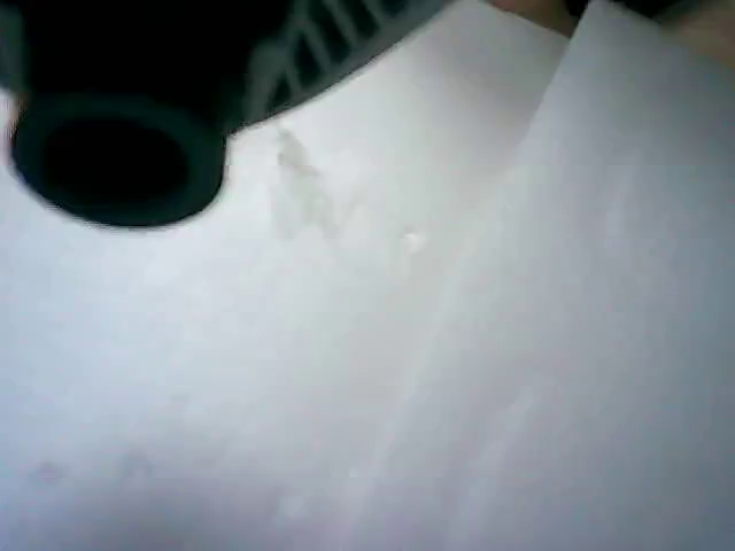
Question: Tell me the distance between the camera and point 521,139.
Answer: I'd say 18.7 centimetres.

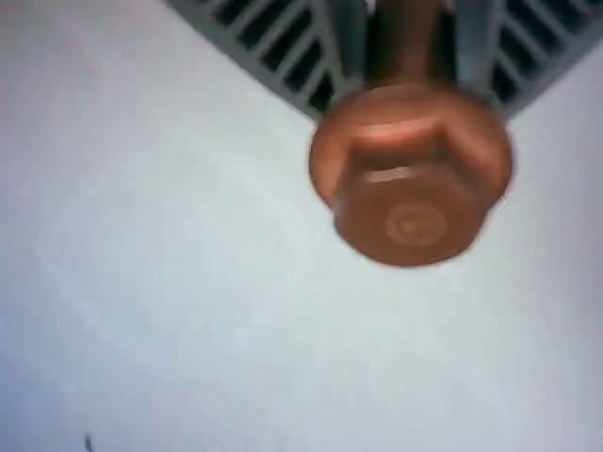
Question: Tell me the distance between the camera and point 550,205.
Answer: I'd say 21.9 centimetres.

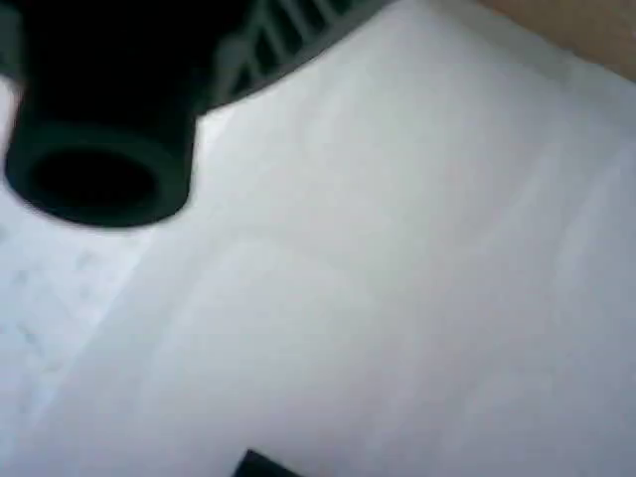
Question: Tell me the distance between the camera and point 312,215.
Answer: I'd say 23.5 centimetres.

